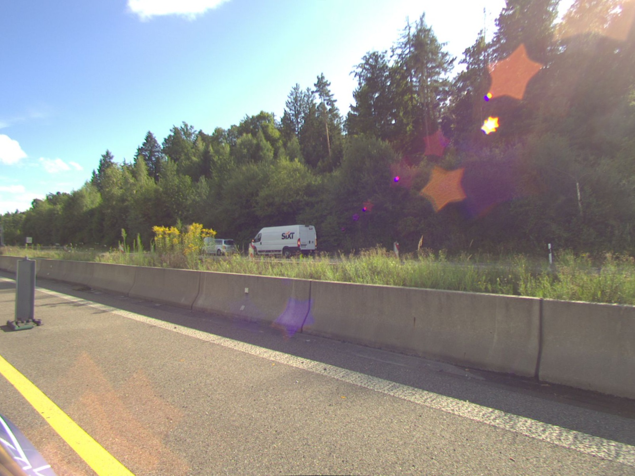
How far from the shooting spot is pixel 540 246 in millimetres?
23642

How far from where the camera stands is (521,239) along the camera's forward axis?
24.7m

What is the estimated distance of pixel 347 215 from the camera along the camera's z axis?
35071 mm

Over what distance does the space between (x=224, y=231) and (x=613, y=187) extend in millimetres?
34680

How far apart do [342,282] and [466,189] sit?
24.9 metres

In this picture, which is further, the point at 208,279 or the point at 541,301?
the point at 208,279

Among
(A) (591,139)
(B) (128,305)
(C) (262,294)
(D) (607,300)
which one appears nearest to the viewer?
(D) (607,300)

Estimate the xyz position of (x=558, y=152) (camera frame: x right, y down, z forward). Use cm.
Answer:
(1564, -542, 2542)

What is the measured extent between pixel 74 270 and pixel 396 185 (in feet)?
74.2

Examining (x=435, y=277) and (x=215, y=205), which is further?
(x=215, y=205)

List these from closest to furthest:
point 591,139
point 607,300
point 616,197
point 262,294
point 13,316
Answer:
1. point 607,300
2. point 262,294
3. point 13,316
4. point 616,197
5. point 591,139

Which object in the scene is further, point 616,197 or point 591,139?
point 591,139

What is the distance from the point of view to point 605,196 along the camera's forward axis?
22.7 metres

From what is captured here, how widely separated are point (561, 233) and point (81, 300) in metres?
23.4

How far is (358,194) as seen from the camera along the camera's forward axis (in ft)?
106

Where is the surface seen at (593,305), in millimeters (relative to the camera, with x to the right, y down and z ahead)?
(2745, 650, 3893)

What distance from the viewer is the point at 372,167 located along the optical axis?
104 feet

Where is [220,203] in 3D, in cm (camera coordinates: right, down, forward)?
(-1259, -440, 5162)

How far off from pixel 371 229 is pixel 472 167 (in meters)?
9.30

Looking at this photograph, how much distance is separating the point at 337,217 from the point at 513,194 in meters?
15.0

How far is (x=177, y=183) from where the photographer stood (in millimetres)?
62380

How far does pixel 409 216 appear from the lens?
30.5 metres

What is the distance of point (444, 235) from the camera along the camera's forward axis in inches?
1115
